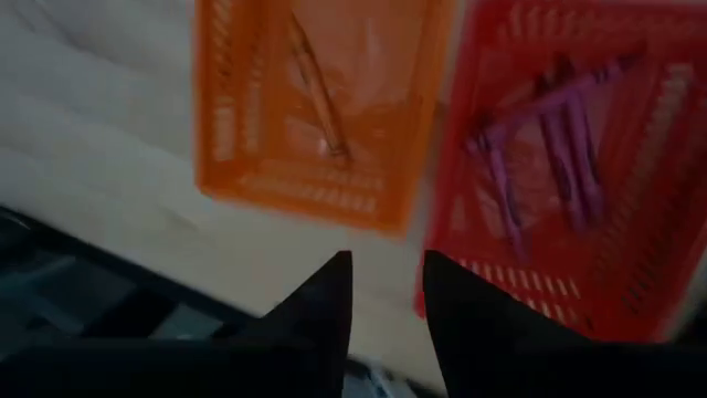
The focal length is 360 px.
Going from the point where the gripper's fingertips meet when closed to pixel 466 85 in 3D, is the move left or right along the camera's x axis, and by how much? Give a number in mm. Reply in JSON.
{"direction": "right", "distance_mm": 48}

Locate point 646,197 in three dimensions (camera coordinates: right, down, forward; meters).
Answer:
(0.151, -0.002, 0.184)

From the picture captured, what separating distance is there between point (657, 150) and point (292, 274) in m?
0.233

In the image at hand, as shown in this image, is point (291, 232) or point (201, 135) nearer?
point (201, 135)

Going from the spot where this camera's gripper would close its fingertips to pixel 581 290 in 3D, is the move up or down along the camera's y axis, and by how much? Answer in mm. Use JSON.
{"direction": "down", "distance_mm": 35}

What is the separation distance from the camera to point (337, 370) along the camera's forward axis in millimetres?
76

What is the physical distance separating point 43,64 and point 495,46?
29.9 cm

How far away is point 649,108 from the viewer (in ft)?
0.600

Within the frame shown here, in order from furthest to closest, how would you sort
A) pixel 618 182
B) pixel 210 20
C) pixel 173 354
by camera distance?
pixel 618 182
pixel 210 20
pixel 173 354

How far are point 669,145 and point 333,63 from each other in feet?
0.589

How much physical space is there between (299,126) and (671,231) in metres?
0.201

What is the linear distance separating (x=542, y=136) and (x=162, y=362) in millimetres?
210

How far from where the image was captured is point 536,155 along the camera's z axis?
0.663 ft

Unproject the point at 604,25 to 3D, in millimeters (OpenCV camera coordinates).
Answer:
(124, -87, 177)

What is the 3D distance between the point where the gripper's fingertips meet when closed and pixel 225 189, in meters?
0.117

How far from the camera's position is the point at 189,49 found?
225 millimetres

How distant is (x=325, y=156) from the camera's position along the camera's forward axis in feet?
0.742

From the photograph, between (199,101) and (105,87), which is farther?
(105,87)

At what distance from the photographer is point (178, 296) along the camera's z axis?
295 millimetres

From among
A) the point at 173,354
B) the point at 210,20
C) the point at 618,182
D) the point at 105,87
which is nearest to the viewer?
the point at 173,354

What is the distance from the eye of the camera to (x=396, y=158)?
0.712 ft

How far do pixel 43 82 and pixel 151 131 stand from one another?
0.088 metres

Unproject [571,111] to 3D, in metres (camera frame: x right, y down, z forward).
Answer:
(0.115, -0.048, 0.191)

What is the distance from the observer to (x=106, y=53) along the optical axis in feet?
0.778

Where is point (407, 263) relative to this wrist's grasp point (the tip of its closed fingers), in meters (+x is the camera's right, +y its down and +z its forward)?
(0.024, 0.024, 0.135)

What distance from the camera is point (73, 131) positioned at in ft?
0.861

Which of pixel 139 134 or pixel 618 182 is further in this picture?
pixel 139 134
